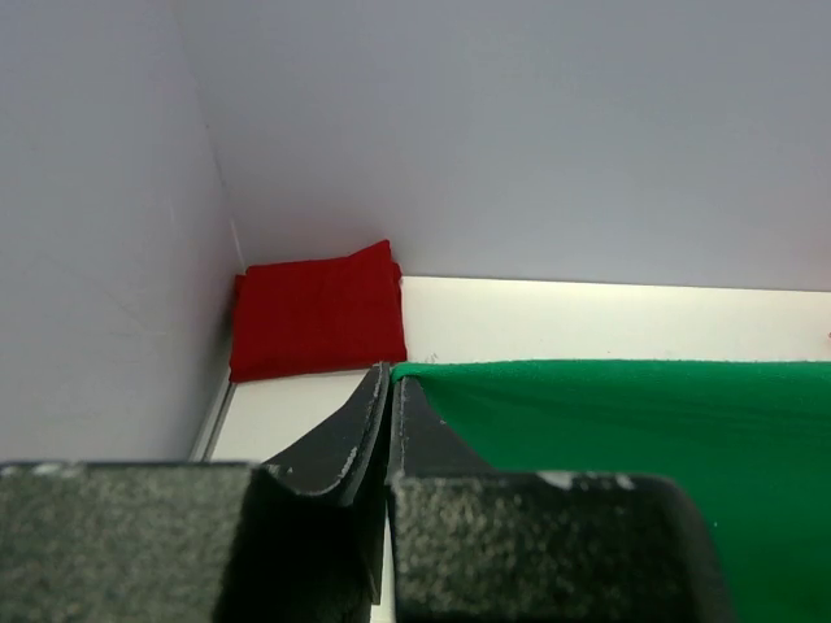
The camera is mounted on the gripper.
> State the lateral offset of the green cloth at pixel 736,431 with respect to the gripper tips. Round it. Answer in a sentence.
The left-right offset of the green cloth at pixel 736,431 with respect to the end effector is 10 centimeters to the right.
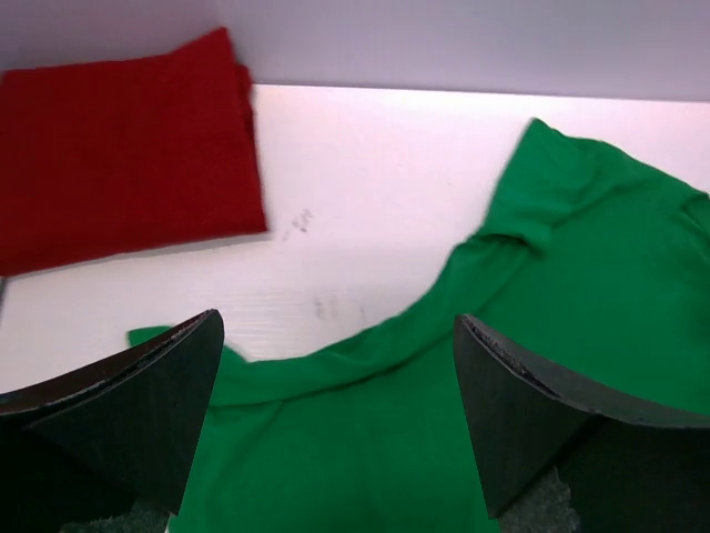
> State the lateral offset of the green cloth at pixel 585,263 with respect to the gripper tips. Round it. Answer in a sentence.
The left-right offset of the green cloth at pixel 585,263 with respect to the end effector is 23 centimeters to the right.
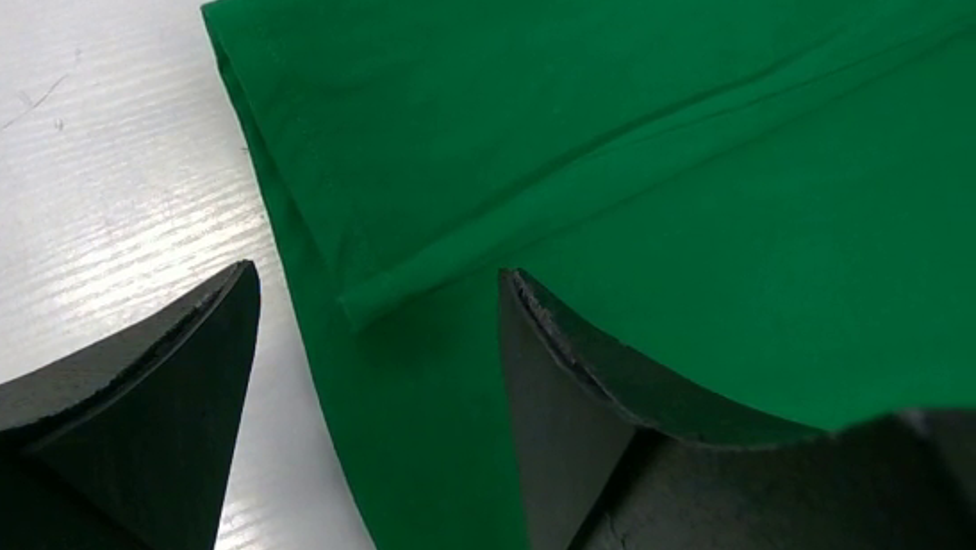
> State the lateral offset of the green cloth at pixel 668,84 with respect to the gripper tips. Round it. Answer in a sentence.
The left-right offset of the green cloth at pixel 668,84 with respect to the end effector is 11 centimeters to the right.
